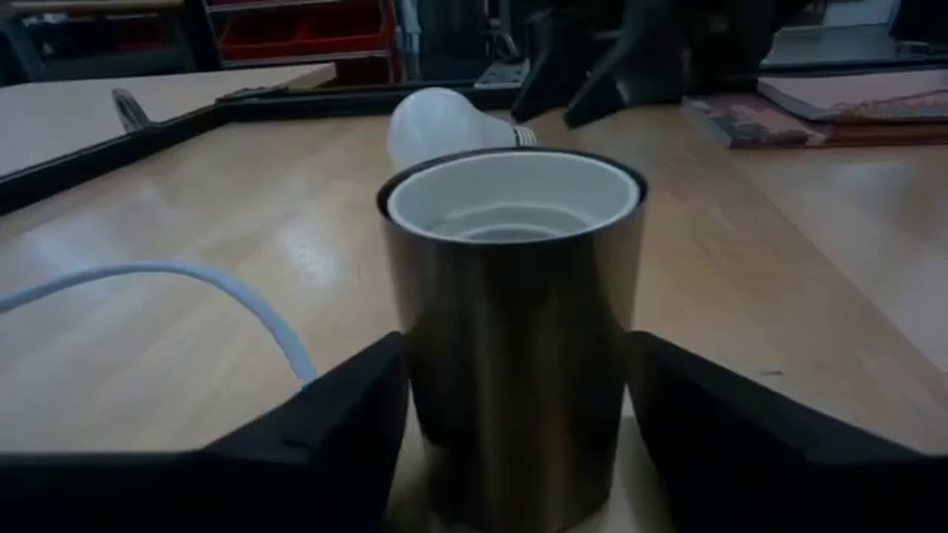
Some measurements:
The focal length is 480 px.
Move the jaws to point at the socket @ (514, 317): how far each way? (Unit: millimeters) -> left 4, then up 22
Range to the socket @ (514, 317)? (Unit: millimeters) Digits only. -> 77
